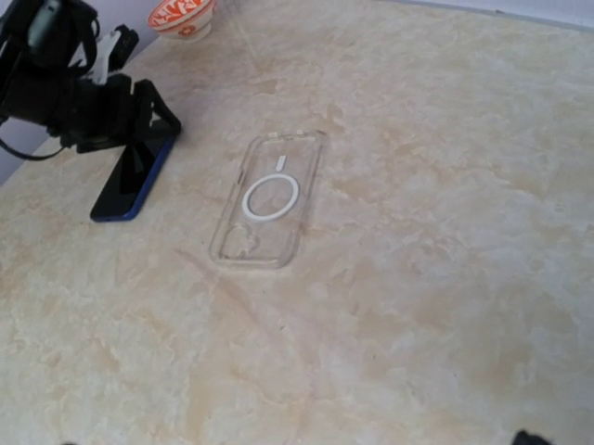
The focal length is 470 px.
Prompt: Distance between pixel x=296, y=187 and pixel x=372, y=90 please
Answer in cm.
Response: about 13.6 cm

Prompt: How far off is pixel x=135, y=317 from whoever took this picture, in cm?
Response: about 40.2 cm

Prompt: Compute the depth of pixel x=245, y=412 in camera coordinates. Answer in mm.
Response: about 314 mm

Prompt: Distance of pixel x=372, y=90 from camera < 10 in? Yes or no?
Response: no

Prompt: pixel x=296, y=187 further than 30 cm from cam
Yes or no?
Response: yes

